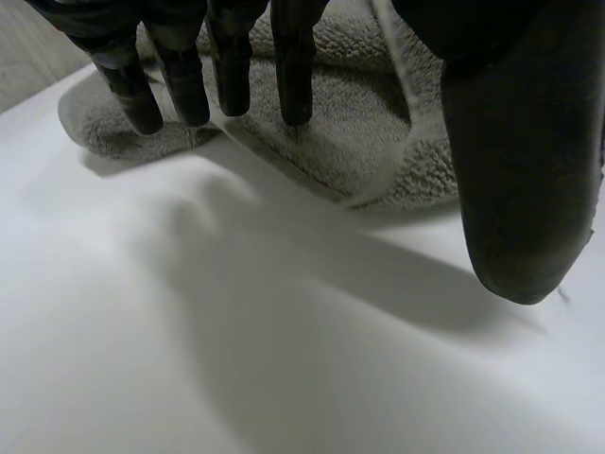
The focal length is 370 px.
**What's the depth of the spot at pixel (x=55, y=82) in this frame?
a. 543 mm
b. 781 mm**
a

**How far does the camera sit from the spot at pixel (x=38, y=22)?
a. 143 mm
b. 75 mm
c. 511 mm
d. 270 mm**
c

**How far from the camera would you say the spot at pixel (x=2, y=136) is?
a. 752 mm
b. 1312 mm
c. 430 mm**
c

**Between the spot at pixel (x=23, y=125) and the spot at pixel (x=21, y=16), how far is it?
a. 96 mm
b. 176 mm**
b

